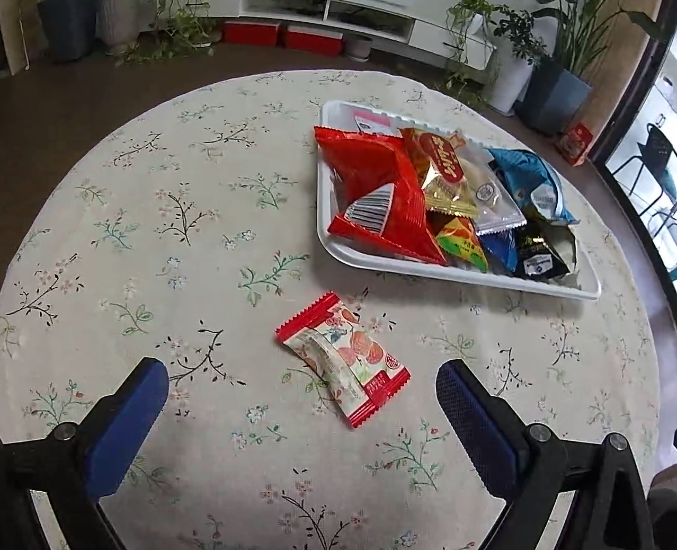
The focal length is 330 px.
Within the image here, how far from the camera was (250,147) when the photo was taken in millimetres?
269

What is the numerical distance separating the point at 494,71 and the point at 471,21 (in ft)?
1.262

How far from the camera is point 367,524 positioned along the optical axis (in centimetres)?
13.2

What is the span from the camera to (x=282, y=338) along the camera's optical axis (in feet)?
0.577

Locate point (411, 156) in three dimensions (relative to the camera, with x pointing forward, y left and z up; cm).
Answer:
(23.2, -5.6, 8.9)

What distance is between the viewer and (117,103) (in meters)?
1.070

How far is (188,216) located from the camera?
0.693 feet

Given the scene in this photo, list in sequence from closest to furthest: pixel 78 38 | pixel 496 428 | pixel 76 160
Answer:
pixel 496 428
pixel 76 160
pixel 78 38

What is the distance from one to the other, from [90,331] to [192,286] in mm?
71

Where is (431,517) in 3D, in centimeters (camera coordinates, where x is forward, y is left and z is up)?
(13.9, -5.5, -13.3)

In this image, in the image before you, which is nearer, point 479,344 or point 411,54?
point 479,344

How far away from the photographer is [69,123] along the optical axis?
95.4cm

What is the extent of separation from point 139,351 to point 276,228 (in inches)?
4.88

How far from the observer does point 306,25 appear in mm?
1565

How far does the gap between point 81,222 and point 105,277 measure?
6.0cm

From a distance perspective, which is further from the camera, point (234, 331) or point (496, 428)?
point (234, 331)

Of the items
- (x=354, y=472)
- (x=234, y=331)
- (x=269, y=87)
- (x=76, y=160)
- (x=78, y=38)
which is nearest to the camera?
(x=354, y=472)

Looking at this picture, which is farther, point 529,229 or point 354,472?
point 529,229

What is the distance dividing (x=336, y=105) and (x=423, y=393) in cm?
26.2

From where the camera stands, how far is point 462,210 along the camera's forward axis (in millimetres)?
217

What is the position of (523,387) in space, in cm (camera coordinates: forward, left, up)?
(19.9, -13.5, -8.0)

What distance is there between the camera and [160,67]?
130.1 cm

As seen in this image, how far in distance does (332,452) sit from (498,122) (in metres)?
2.136
